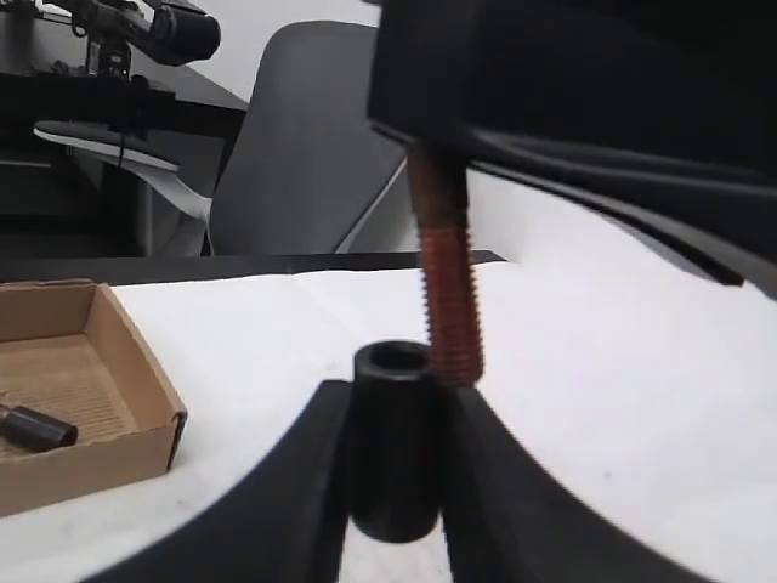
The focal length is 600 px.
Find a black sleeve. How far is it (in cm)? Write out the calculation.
Location: (396, 462)
Endpoints: (390, 543), (400, 342)
Apparent size = sqrt((400 - 390)**2 + (543 - 342)**2) = 201 px
Actual size ~ 3.6 cm
Distance = focal length * actual size / apparent size = 600 * 3.6 / 201 = 10.7 cm
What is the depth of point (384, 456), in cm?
10.4
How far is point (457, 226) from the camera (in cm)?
9.6
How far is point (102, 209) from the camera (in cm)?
216.6
